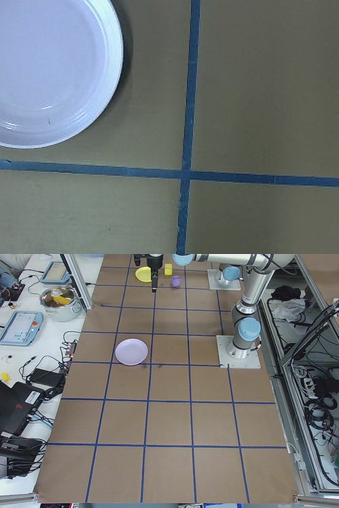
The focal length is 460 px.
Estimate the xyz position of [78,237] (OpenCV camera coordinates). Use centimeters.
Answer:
(-10.0, 12.1, 49.7)

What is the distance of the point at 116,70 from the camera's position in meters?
0.480

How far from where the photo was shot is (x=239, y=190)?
0.497m

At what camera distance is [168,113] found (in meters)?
0.498

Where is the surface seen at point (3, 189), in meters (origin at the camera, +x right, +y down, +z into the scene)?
(-0.178, 0.067, 0.498)

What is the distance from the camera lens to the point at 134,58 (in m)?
0.498

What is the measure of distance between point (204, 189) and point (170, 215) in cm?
4.7

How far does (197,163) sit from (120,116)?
0.317ft

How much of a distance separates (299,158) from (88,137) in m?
0.231

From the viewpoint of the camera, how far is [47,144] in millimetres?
473

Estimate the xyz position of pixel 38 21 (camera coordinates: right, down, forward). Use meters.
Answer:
(-0.137, -0.110, 0.496)

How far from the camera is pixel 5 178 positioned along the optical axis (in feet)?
1.634

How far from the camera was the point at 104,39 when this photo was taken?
0.490 meters

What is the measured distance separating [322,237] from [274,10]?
0.832 feet

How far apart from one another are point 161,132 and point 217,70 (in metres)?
0.089

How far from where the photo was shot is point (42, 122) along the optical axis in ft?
1.612

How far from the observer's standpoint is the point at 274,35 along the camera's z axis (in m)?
0.498

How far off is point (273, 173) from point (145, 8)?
22.3cm
